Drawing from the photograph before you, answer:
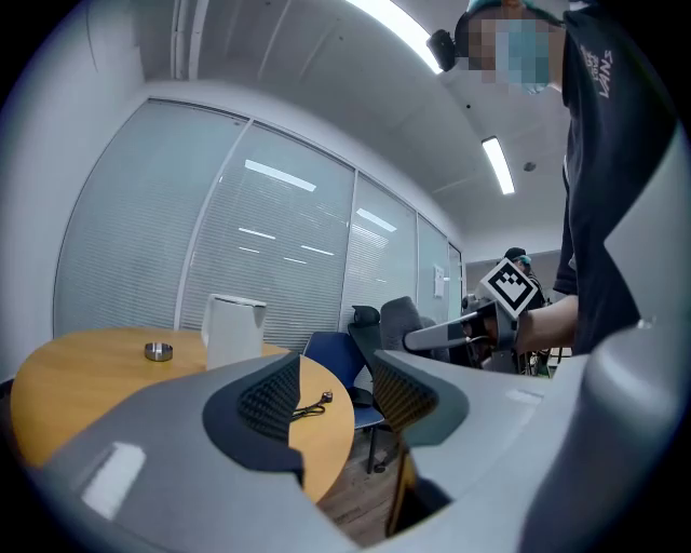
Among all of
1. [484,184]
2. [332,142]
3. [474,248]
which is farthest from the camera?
[474,248]

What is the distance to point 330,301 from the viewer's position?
1.231m

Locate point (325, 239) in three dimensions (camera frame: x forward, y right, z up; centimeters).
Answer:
(125.6, -15.4, 27.6)

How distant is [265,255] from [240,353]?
31.43 inches

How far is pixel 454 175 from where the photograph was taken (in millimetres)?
2571

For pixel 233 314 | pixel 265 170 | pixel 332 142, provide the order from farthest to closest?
pixel 332 142, pixel 265 170, pixel 233 314

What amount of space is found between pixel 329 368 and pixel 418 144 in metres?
3.452

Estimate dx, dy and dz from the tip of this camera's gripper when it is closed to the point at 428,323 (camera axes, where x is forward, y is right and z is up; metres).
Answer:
(0.124, 0.122, -0.024)

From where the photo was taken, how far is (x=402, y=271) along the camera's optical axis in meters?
1.763

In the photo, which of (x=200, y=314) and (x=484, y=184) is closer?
(x=200, y=314)

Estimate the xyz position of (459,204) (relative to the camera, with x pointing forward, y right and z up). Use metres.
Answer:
(3.119, 2.618, 1.599)

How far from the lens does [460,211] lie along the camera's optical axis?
10.803 ft

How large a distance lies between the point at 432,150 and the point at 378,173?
1.647 m

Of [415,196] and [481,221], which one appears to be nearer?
[415,196]

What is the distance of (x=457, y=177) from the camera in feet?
8.496

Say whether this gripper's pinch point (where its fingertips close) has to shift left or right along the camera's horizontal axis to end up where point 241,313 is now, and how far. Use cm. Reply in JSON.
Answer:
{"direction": "left", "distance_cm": 23.7}

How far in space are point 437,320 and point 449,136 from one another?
2.964 meters

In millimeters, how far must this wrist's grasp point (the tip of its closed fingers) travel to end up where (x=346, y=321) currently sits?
1209

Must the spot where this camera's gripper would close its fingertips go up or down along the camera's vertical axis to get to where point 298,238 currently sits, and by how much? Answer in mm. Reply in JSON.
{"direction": "up", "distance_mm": 314}

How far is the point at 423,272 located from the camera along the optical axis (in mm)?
2039

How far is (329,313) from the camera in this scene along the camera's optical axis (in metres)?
1.215

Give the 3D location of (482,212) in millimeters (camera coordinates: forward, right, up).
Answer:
(3126, 3323, 1510)

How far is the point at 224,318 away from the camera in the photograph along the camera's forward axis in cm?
30.4

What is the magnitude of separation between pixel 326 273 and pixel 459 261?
321.8 centimetres

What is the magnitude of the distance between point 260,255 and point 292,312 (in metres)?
0.431

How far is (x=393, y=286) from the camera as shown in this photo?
164.6 centimetres

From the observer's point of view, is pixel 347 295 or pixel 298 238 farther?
pixel 347 295
